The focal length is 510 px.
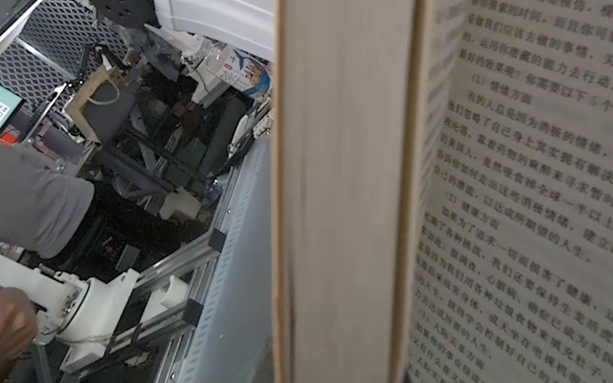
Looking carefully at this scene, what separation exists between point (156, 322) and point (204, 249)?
12.8cm

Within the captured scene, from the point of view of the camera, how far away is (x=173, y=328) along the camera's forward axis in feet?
2.694

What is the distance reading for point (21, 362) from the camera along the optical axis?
1018 mm

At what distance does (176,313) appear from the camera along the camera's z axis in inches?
32.80

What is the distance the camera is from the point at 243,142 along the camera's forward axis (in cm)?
101.9

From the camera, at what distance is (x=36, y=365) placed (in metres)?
0.989

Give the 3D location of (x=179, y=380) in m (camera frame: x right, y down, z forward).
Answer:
(-0.167, 0.225, 0.758)

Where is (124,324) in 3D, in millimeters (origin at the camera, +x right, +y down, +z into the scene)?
(-324, 210, 1005)

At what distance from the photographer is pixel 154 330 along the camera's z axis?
2.825 ft

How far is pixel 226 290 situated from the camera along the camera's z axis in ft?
2.551

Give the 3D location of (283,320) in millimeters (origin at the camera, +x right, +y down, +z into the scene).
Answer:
(-2, 13, 62)

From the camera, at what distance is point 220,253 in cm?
86.2

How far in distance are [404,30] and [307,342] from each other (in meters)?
0.035

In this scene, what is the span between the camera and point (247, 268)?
76.1 cm
